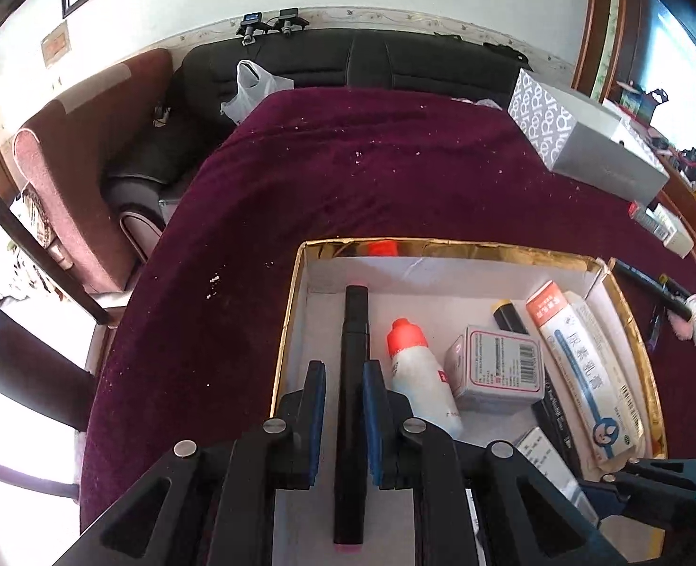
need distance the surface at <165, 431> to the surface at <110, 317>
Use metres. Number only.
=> 0.508
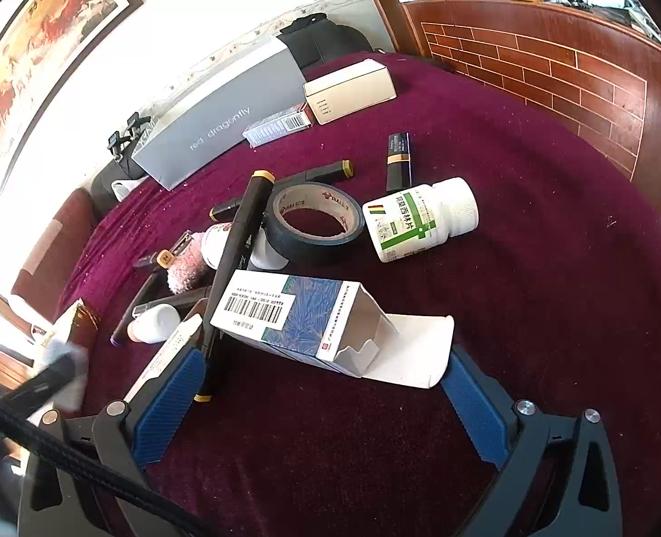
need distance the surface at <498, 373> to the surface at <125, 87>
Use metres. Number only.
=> 1.925
